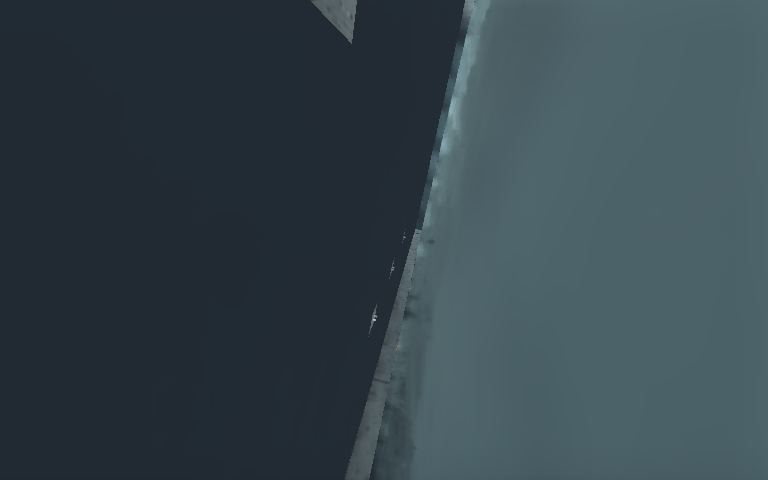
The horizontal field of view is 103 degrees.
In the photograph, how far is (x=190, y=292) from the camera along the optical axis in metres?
0.111

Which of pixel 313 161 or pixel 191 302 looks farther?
pixel 313 161

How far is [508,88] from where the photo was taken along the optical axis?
0.138 m

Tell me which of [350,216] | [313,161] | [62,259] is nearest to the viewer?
[62,259]

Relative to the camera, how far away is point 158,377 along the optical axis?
0.345ft

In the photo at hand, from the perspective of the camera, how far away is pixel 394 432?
1.246 feet

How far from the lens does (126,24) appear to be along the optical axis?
0.231 feet

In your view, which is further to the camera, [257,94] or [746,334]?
[257,94]

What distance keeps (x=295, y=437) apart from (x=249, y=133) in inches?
12.07

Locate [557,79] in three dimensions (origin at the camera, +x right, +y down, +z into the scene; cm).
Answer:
(4.3, -3.9, 7.6)

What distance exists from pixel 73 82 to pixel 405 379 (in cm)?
40.9

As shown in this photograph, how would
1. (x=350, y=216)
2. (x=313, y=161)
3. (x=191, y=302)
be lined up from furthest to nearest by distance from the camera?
(x=350, y=216)
(x=313, y=161)
(x=191, y=302)

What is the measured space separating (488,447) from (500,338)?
23 mm

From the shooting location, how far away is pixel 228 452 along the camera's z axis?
17.0 centimetres

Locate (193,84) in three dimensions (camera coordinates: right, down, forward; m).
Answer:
(-0.057, -0.047, 0.092)

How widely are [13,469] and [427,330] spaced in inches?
8.83

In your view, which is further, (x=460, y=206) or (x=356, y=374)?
(x=356, y=374)

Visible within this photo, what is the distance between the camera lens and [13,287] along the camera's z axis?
6.1 cm

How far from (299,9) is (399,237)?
1.146m

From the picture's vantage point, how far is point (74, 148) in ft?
0.216

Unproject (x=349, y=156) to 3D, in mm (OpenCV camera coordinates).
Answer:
(-31, -75, 275)

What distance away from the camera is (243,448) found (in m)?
0.189

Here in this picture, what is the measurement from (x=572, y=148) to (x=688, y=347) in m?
0.042
